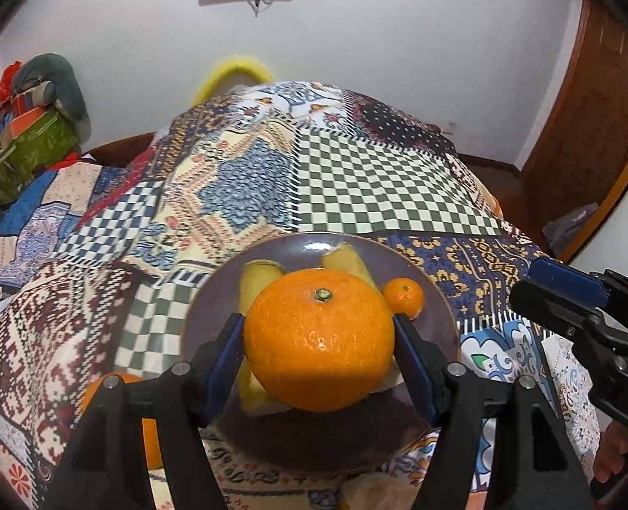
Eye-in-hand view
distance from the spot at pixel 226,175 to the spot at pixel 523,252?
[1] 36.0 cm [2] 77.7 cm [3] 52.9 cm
1
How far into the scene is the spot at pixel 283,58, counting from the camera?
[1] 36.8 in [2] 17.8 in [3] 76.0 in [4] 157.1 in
1
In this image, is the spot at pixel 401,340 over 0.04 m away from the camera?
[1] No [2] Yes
2
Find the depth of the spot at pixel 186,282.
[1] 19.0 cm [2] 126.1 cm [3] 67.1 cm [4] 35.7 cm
1
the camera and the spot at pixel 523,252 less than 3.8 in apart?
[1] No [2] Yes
1
